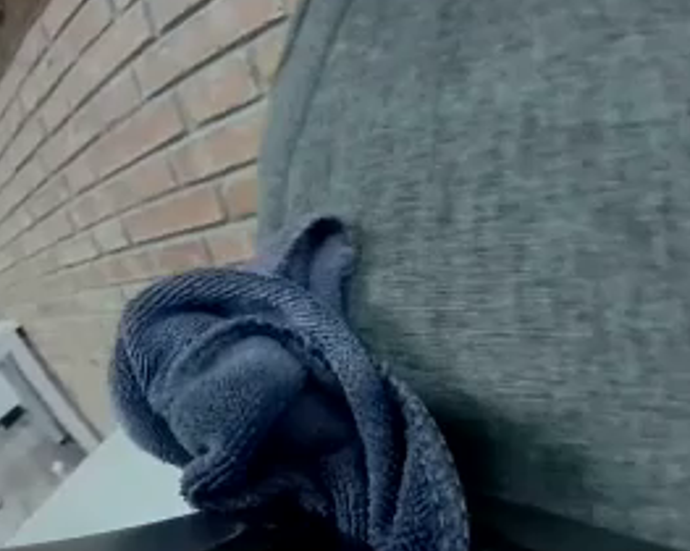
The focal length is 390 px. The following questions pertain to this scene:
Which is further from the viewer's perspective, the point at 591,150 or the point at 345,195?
the point at 345,195

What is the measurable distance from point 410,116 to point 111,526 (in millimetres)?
333

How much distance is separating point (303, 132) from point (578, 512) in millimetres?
143

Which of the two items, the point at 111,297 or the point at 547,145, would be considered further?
the point at 111,297

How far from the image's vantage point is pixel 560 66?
0.08 metres

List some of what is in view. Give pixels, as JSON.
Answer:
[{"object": "bunched blue cloth", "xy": [289, 397]}]

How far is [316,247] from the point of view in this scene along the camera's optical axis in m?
0.12

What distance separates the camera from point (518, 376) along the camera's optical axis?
0.258ft

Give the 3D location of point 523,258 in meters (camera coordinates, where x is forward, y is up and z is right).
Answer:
(0.079, 0.004, 0.037)

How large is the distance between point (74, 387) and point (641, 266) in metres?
1.59

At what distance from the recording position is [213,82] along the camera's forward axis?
405 millimetres

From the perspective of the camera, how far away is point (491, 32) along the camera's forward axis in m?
0.10

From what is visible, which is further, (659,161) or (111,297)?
(111,297)

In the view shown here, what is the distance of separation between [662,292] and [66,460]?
2.39 meters

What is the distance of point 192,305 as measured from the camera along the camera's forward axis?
108 mm

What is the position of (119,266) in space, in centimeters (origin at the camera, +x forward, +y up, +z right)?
(67.5, 1.9, -40.9)

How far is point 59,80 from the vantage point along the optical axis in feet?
1.73

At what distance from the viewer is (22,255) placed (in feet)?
3.02
